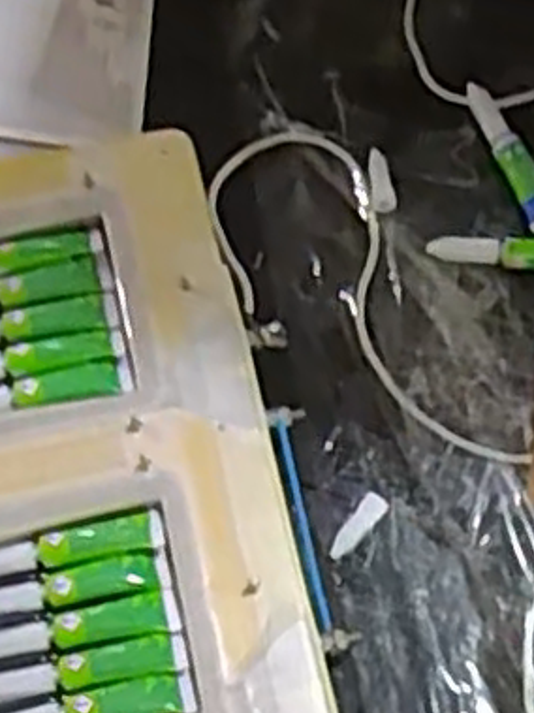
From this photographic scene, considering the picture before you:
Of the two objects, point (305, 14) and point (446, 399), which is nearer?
point (446, 399)

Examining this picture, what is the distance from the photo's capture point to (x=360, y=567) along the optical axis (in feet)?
1.634

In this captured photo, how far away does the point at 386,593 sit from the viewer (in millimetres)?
492

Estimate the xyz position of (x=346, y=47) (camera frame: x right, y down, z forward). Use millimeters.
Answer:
(40, -152, 616)

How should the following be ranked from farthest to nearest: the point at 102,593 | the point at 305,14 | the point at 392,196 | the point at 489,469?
the point at 305,14 → the point at 392,196 → the point at 489,469 → the point at 102,593

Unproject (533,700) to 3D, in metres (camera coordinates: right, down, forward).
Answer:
(0.108, 0.139, 0.475)

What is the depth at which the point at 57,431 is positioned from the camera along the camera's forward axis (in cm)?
48.8

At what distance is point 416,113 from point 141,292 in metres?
0.173

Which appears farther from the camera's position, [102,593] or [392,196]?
[392,196]

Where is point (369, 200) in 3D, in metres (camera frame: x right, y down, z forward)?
(0.048, -0.072, 0.570)

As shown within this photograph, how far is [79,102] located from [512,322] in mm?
230

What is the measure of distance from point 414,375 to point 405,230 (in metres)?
0.073

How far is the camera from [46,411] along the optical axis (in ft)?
1.614

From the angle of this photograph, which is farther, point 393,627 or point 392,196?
point 392,196

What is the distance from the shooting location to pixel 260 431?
1.596 feet

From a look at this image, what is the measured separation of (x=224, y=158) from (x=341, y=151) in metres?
0.056

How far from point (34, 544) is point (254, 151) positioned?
22.8cm

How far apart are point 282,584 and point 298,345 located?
0.414 ft

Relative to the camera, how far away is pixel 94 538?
1.539 ft

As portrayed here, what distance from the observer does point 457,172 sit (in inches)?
22.82

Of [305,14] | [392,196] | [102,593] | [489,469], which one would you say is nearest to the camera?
[102,593]

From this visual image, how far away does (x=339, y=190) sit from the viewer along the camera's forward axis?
58.0cm

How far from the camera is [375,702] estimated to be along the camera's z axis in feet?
1.557
